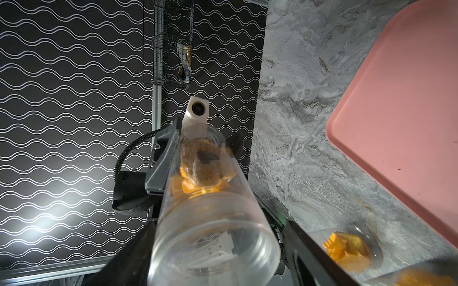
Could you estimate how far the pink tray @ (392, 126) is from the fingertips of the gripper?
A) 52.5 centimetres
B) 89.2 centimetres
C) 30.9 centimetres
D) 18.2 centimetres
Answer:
C
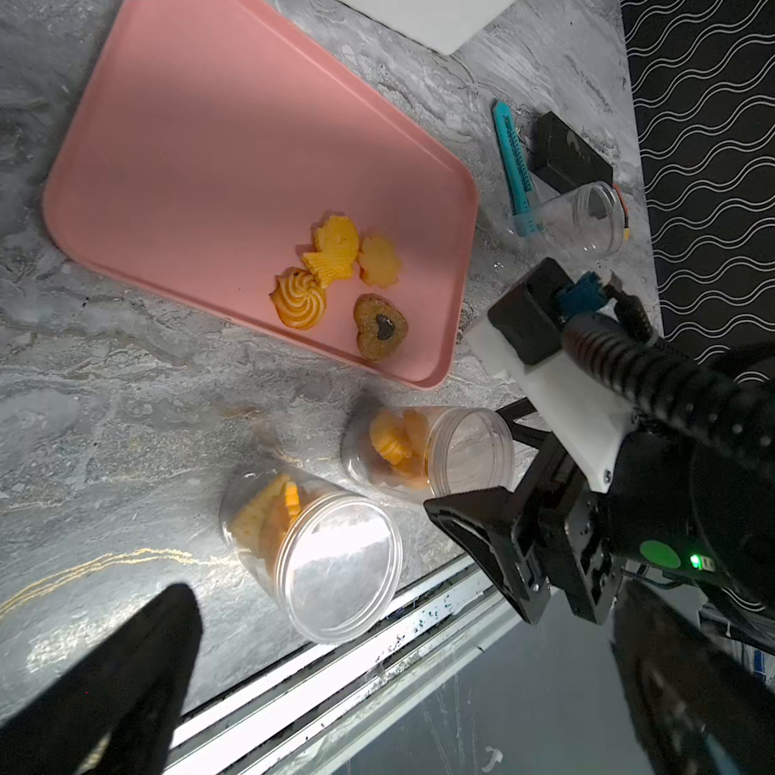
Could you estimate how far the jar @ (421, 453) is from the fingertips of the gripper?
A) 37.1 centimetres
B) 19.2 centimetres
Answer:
B
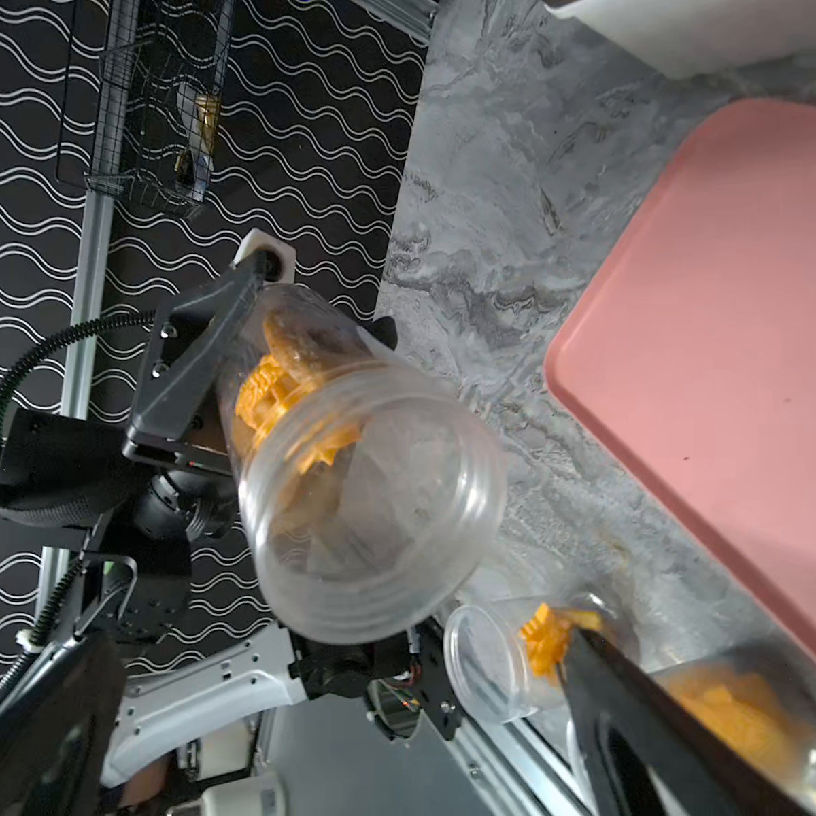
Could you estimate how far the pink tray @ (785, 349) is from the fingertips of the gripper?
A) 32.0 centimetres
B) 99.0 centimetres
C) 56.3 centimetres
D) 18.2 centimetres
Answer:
A
